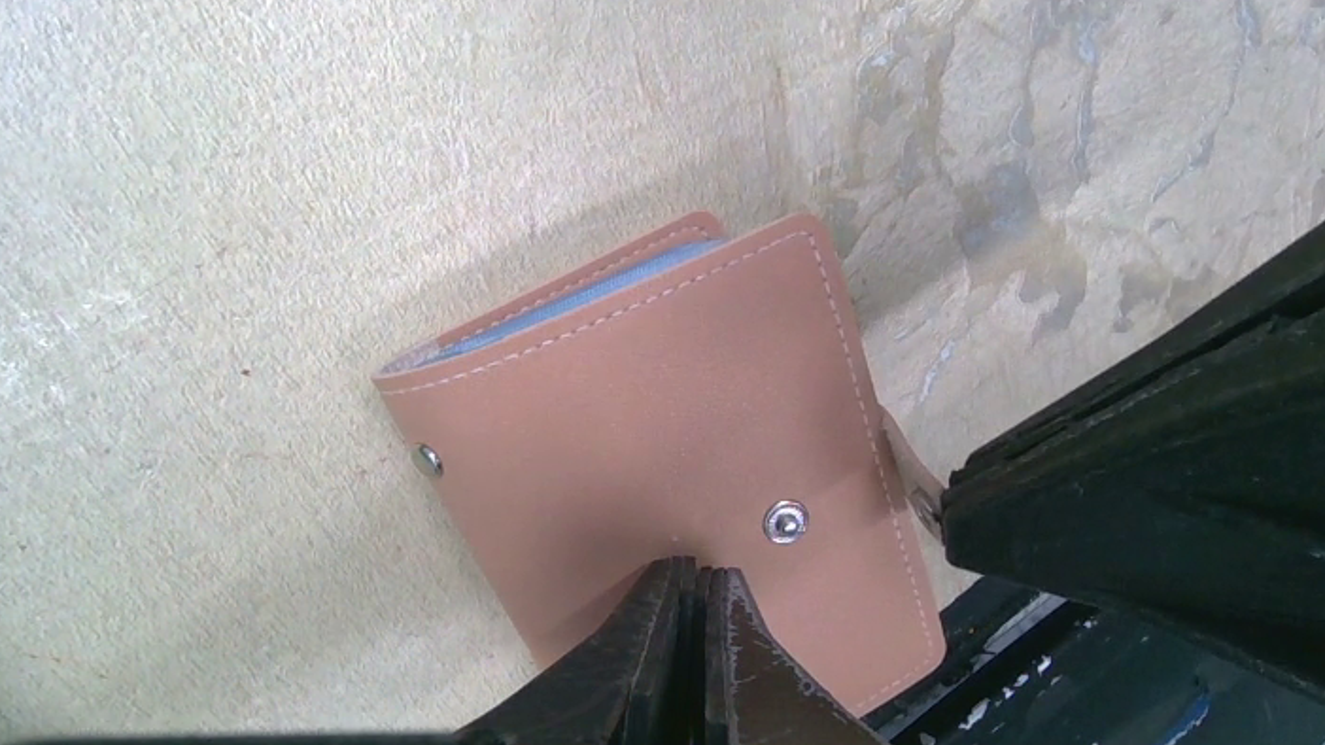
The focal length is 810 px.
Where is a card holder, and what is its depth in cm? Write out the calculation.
Location: (641, 416)
Opposite edges: (500, 597), (881, 412)
Size in pixels = √((881 - 500)² + (597 - 412)²) = 424 px
True size ≈ 7.8 cm
Distance from the camera = focal length × true size / size in pixels = 810 × 7.8 / 424 = 14.9 cm
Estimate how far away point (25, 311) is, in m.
0.122
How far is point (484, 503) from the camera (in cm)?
13.9
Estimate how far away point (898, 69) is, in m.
0.172
